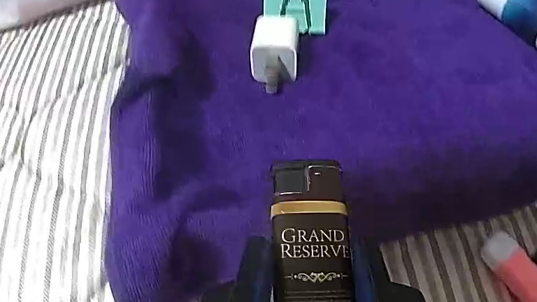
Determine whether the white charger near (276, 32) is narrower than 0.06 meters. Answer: yep
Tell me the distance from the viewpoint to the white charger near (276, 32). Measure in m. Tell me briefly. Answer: Close to 0.238 meters.
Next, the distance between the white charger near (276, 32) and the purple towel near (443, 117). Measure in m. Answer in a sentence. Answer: I'd say 0.107 meters.
